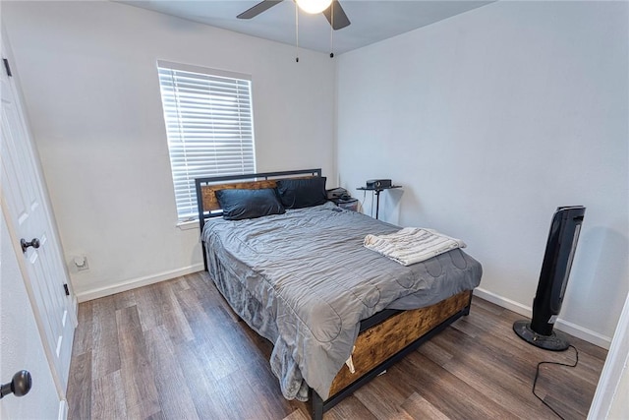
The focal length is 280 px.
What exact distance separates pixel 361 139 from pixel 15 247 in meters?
3.28

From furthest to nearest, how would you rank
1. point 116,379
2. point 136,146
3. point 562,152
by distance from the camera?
point 136,146
point 562,152
point 116,379

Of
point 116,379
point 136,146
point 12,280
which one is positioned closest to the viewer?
point 12,280

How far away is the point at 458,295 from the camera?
2135 millimetres

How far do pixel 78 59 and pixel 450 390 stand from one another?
11.8ft

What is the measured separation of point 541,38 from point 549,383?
2.37 m

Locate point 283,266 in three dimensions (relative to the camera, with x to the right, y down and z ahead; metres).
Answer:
(-0.21, 0.37, 1.83)

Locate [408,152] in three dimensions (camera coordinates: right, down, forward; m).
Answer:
(1.05, -0.64, 3.08)

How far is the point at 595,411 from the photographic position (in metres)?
0.91

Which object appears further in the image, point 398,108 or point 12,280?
point 398,108

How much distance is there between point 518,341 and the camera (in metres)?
2.06

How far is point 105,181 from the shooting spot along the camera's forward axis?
2.47 metres

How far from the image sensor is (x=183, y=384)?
5.53ft

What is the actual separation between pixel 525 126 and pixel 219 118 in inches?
113

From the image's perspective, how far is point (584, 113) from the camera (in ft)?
6.30

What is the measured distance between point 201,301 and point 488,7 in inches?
140

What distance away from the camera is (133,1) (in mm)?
2262

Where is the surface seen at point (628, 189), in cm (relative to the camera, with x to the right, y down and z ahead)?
(205, -13, 179)

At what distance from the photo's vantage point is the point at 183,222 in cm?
295

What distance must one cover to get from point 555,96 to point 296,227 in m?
2.28

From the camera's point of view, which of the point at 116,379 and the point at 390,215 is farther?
the point at 390,215

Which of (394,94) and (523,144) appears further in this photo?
(394,94)

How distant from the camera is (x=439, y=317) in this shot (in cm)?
205
